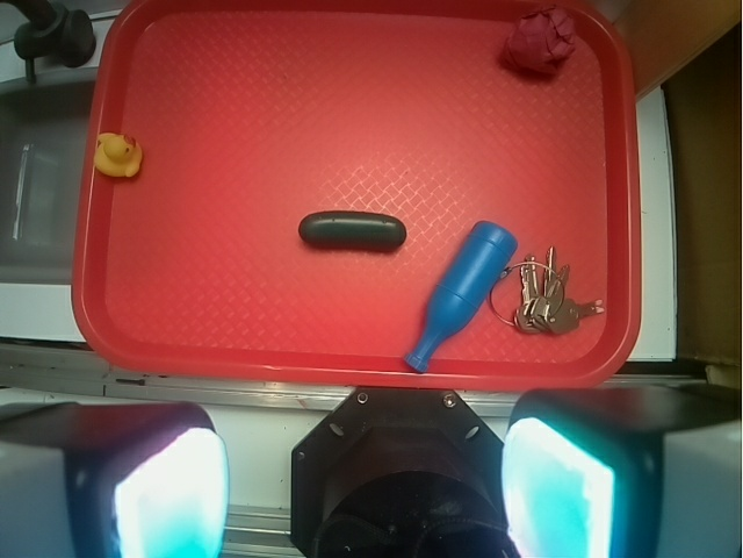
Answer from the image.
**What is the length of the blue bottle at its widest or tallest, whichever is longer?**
Around 11.0 centimetres.

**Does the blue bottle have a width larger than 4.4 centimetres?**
Nope.

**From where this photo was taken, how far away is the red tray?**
Around 29.1 centimetres.

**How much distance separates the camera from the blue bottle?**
Around 24.9 centimetres.

